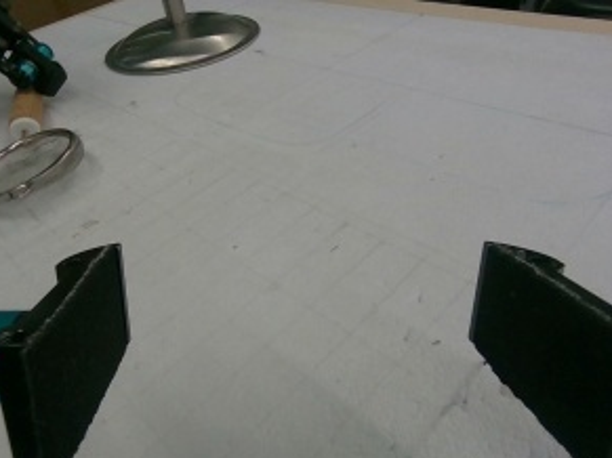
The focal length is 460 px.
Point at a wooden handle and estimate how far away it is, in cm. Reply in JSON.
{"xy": [28, 108], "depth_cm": 33.4}
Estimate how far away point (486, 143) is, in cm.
23.4
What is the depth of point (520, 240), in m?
0.181
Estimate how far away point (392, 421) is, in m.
0.136
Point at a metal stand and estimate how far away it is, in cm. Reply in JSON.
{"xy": [186, 40], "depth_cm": 41.5}
